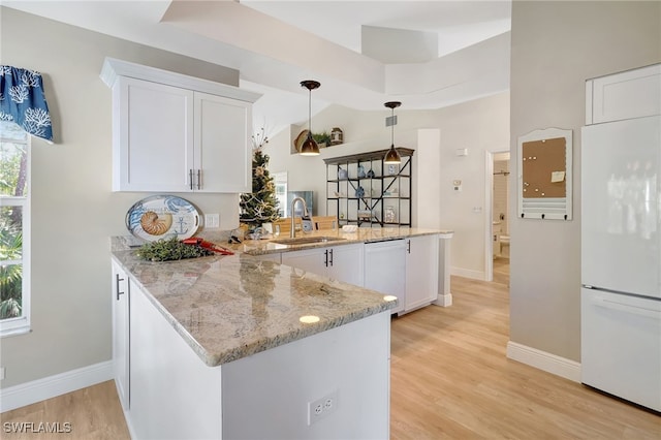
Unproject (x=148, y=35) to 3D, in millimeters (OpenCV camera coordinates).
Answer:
(-1322, -1337, 2367)

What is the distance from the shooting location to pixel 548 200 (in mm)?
2490

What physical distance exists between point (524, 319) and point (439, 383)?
3.08 feet

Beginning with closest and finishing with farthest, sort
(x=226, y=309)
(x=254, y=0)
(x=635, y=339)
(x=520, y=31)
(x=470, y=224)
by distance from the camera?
(x=226, y=309) → (x=635, y=339) → (x=520, y=31) → (x=254, y=0) → (x=470, y=224)

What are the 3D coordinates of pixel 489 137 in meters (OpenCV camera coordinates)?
(2.57, -1.33, 5.30)

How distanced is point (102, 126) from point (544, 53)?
335 cm

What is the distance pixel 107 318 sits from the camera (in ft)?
7.98

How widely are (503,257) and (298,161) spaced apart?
543 cm

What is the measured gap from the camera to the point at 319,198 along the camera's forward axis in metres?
7.87

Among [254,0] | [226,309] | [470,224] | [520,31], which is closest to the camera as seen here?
[226,309]

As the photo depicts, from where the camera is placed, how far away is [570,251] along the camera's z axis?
2396 millimetres

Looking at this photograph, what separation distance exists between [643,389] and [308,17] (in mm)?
4375

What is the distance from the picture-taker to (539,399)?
7.07 feet

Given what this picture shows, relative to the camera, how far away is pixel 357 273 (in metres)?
3.12

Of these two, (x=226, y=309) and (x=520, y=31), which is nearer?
(x=226, y=309)

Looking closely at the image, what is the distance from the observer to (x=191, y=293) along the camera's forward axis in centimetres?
128

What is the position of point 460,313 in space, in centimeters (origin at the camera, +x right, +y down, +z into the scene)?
(152, 110, 383)

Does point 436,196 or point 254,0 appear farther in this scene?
point 436,196

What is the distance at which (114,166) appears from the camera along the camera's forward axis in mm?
2301

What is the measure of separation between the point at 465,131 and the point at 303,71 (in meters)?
3.70

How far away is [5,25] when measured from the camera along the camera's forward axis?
205 cm

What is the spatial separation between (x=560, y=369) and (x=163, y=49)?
3.91 meters

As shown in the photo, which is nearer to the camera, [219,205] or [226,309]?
[226,309]
